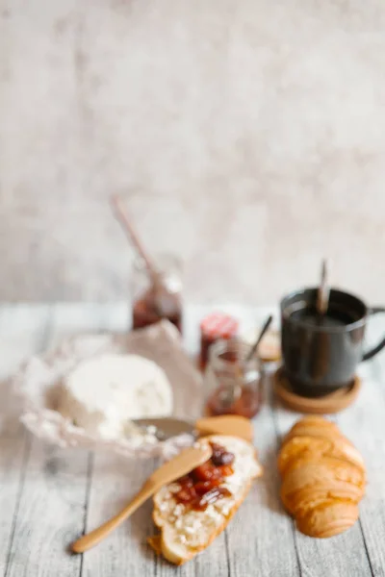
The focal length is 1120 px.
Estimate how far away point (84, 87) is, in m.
1.254
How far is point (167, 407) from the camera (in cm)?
113.3
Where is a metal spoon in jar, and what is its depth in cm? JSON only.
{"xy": [240, 367], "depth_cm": 113.1}
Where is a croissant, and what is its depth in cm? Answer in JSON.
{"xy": [320, 477], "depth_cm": 100.1}
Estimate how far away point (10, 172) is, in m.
1.300
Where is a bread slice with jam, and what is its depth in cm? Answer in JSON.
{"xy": [203, 499], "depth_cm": 99.0}
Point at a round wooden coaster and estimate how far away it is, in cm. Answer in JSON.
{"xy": [318, 402], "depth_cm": 113.9}
